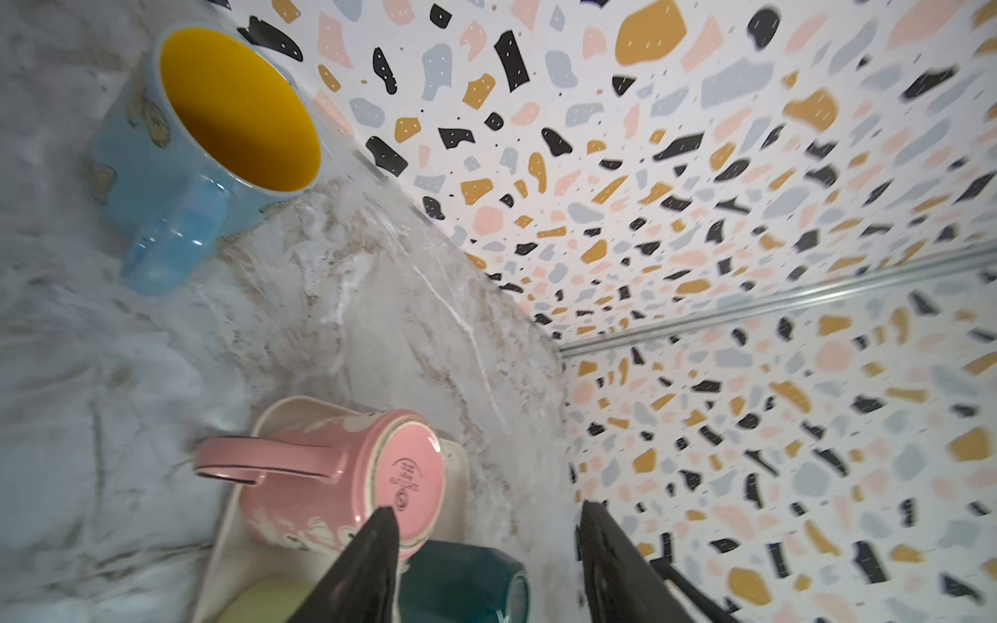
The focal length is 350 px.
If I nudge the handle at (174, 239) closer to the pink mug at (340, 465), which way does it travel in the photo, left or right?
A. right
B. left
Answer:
A. right
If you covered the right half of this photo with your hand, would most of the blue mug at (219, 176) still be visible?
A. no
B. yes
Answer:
B. yes
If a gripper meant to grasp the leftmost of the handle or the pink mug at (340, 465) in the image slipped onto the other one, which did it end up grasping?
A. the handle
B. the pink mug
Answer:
B. the pink mug
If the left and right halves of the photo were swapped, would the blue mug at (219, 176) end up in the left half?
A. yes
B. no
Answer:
B. no
